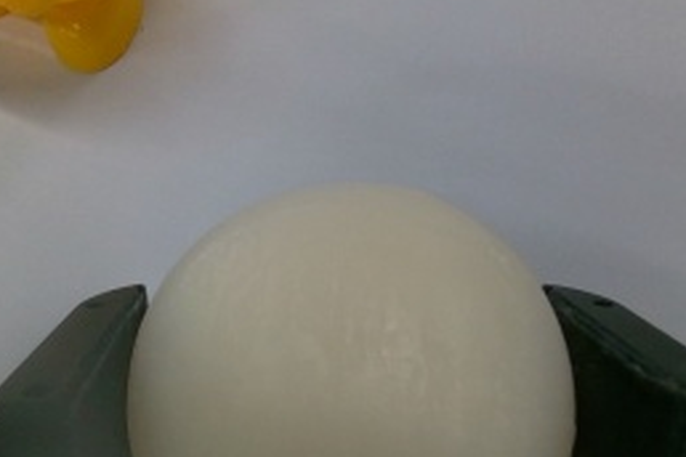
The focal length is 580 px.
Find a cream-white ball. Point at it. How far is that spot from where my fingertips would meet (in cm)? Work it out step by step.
Where the fingertips would meet: pixel (337, 320), depth ≈ 11.2 cm
Cream-white ball: pixel (352, 394), depth ≈ 7.1 cm
Ahead = object depth − fingertip depth = 7.1 − 11.2 = -4.1 cm
Right of the fingertips ≈ -0.1 cm
Down from the fingertips ≈ 0.7 cm
Straight-line distance = √(ahead² + right² + down²) = √((-4.1)² + (-0.1)² + 0.7²) = 4.2 cm
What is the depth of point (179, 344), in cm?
7.8
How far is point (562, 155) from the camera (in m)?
0.17
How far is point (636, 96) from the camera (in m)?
0.18
